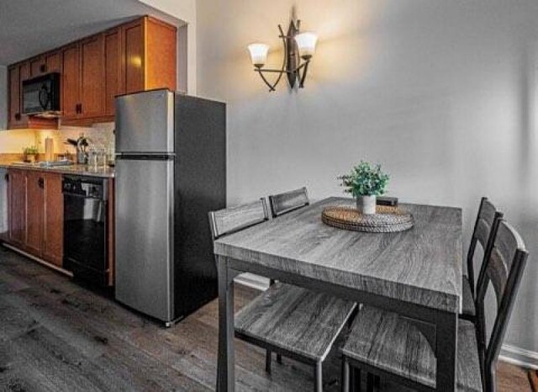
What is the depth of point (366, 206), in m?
1.491
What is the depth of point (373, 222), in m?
1.380
